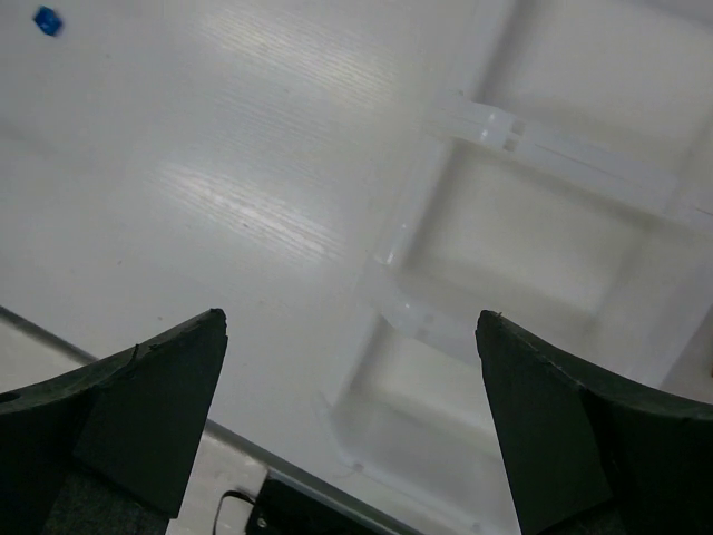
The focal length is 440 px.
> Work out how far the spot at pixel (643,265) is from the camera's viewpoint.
11.1 inches
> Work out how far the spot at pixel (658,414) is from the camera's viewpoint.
2.5 inches
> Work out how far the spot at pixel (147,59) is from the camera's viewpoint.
14.1 inches
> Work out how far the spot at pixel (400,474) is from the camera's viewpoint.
12.0 inches
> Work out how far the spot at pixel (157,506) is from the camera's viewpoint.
4.0 inches
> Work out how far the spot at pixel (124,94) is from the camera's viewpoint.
14.6 inches
